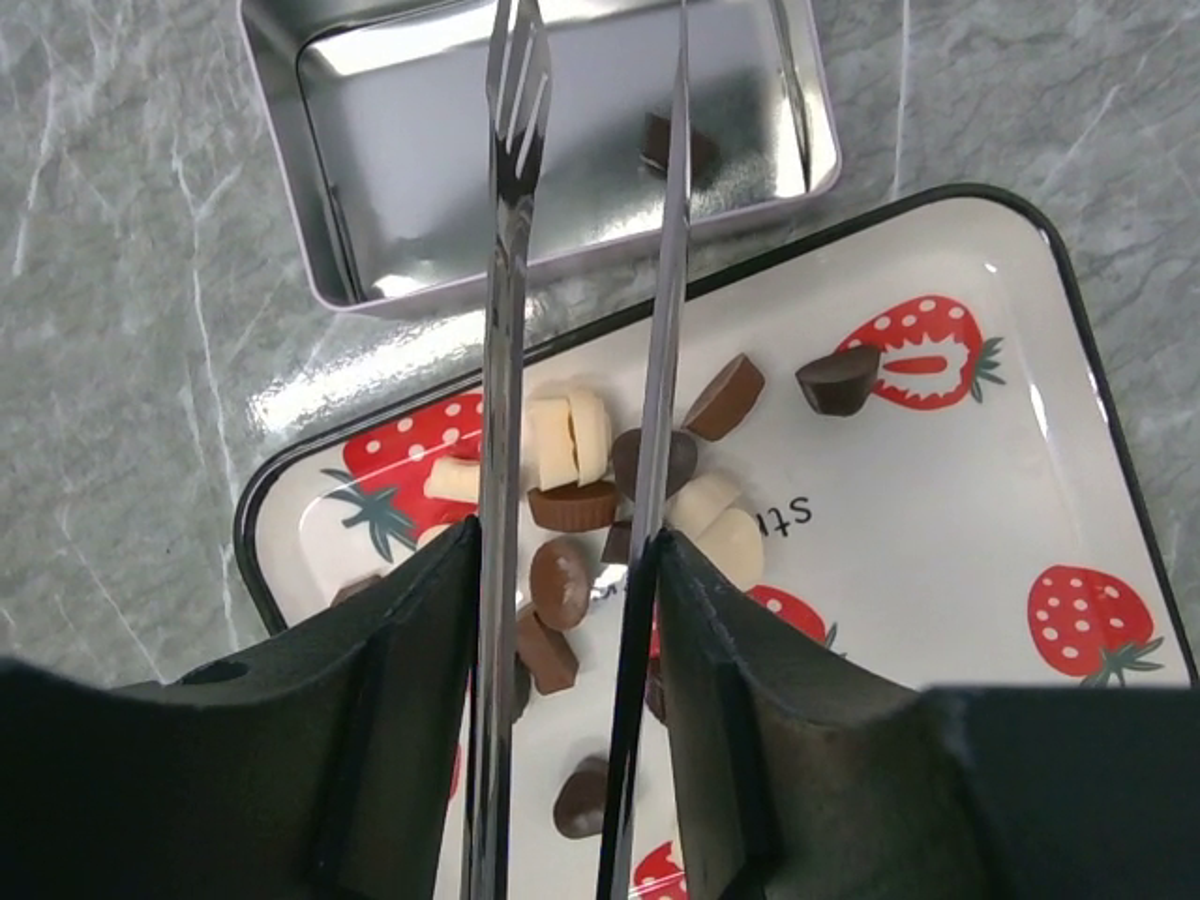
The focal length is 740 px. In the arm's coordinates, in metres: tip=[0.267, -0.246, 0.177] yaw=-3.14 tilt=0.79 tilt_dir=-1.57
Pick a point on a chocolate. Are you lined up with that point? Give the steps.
Chocolate: at (572, 435)
Spot straight below the gripper: (585, 469)
Gap right in the image ≈ -0.006 m
Gap up in the image ≈ 0.013 m
Image right, in the arm's axes = (cos(yaw), sin(yaw)) = (cos(-3.14), sin(-3.14)) = (-1.000, -0.002)
Image up, in the arm's axes = (-sin(yaw), cos(yaw)) = (0.002, -1.000)
Move = gap right × image right + gap up × image up = -0.006 × (-1.000, -0.002) + 0.013 × (0.002, -1.000) = (0.006, -0.013) m
Goal = tip + move = (0.267, -0.246) + (0.006, -0.013) = (0.273, -0.259) m
Length of the move = √(0.006² + (-0.013)²) = 0.014 m
Lined up (within 0.02 m)? 0.014 < 0.02, so yes
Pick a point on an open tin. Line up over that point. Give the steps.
Open tin: at (375, 169)
Spot straight below the gripper: (585, 469)
Gap right in the image ≈ -0.089 m
Gap up in the image ≈ 0.120 m
Image right, in the arm's axes = (cos(yaw), sin(yaw)) = (cos(-3.14), sin(-3.14)) = (-1.000, -0.002)
Image up, in the arm's axes = (-sin(yaw), cos(yaw)) = (0.002, -1.000)
Move = gap right × image right + gap up × image up = -0.089 × (-1.000, -0.002) + 0.120 × (0.002, -1.000) = (0.089, -0.120) m
Goal = tip + move = (0.267, -0.246) + (0.089, -0.120) = (0.356, -0.366) m
Length of the move = √(0.089² + (-0.120)²) = 0.149 m
Lined up before moving (within 0.02 m)? 0.149 ≥ 0.02, so no
